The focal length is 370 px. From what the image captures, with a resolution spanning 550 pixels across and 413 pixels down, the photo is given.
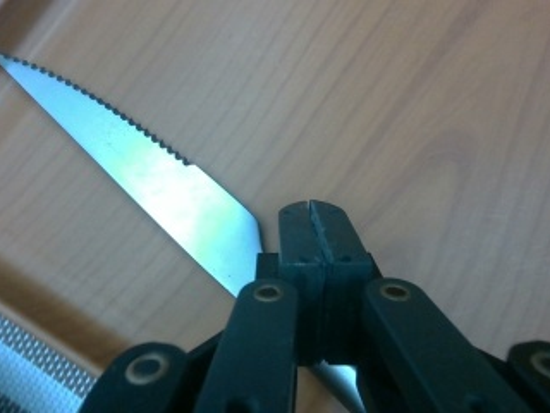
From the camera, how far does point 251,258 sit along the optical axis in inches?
3.62

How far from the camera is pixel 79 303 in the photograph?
0.355 feet

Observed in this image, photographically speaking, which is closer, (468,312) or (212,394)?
(212,394)

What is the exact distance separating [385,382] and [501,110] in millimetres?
98

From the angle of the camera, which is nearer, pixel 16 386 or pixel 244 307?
pixel 244 307

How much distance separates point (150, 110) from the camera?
0.12m

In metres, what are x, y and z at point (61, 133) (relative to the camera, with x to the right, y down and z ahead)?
(-0.067, -0.023, 0.117)

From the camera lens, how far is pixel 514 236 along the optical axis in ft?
0.37

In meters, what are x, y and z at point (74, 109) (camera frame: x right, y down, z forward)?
(-0.063, -0.031, 0.117)

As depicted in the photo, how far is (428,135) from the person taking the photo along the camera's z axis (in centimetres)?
11.7

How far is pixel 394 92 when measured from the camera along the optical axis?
0.12 m

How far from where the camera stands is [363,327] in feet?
0.24

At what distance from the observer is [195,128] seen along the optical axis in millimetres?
117

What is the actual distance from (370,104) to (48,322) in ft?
0.39

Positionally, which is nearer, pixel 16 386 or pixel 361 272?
pixel 361 272

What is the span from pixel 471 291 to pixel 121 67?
0.13 meters

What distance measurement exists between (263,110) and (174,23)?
0.04 meters
